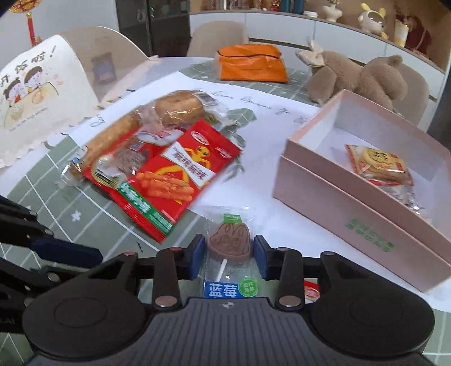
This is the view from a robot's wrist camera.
A grasp on the red snack pouch at (154, 197) requires a jaw opening of about 5.7 cm.
Between the pink box and the red snack pouch at (154, 197), the object deeper in the scene is the red snack pouch.
